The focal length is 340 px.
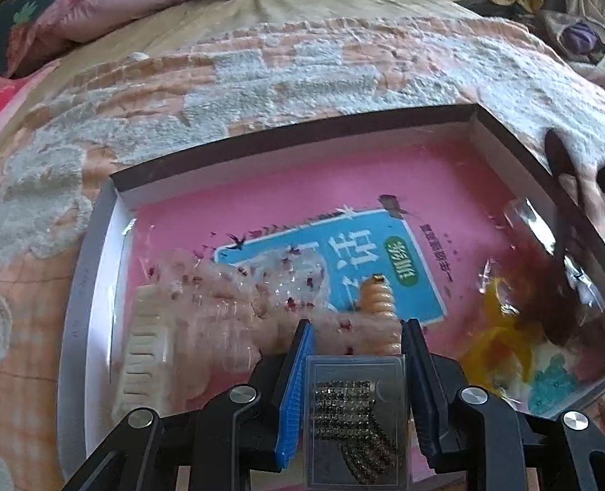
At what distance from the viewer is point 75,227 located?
24.9cm

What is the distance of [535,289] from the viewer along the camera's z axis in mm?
159

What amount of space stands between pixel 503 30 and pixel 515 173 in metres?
0.467

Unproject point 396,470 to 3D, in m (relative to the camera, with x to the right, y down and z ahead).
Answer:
(0.024, 0.063, 0.078)

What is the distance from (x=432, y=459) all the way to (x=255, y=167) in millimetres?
224

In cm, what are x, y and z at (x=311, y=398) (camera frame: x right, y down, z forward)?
(0.1, 4.4, 9.2)

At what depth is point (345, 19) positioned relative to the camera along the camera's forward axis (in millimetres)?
488

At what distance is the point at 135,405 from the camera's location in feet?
0.402

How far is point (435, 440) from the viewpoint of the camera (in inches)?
2.47

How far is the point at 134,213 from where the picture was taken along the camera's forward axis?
246 mm

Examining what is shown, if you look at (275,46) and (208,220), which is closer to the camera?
(208,220)

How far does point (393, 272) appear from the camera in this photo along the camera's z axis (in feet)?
0.617

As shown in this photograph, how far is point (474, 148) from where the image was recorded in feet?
0.812

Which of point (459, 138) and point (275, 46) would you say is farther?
point (275, 46)

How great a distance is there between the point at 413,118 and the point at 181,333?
8.64 inches

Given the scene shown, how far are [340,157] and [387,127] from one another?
43 mm

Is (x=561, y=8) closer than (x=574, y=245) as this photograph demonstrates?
No

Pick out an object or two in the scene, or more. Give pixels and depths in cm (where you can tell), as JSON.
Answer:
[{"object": "coiled orange hair tie", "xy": [377, 309]}, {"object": "shallow box", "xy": [95, 251], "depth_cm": 19.8}, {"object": "speckled clear pouch", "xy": [251, 289]}, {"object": "crinkled clear wrapper", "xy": [551, 251]}]
